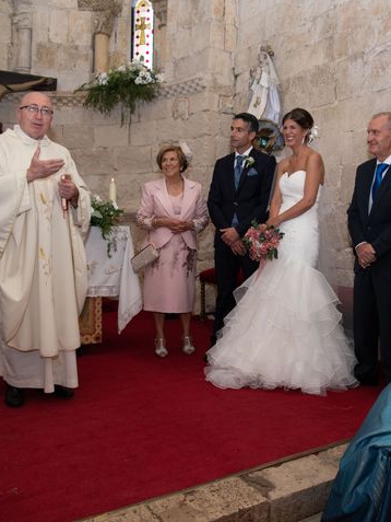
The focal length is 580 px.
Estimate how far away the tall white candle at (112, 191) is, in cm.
497.7
